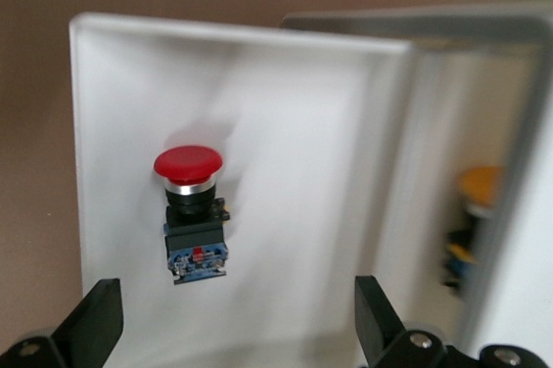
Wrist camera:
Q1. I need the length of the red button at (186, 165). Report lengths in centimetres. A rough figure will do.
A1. About 4 centimetres.

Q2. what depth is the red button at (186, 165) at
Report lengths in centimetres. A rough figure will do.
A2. About 21 centimetres.

